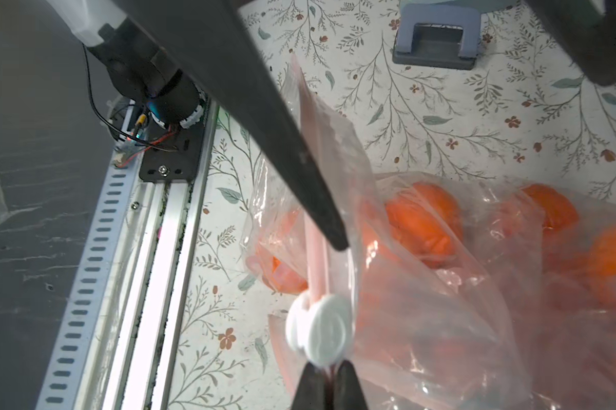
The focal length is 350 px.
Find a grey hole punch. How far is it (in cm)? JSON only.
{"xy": [431, 44], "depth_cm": 45.9}
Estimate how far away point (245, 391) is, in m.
0.331
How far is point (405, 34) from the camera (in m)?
0.442
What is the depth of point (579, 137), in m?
0.403
